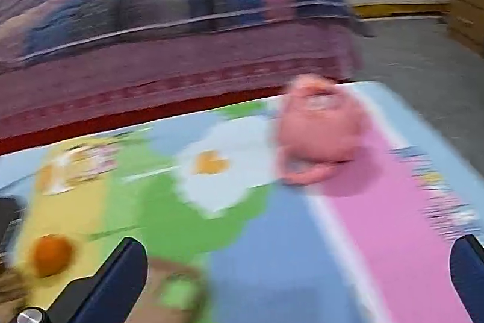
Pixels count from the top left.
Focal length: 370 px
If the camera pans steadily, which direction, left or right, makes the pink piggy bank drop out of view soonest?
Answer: Left
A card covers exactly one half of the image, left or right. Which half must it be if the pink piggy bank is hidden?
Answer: Right
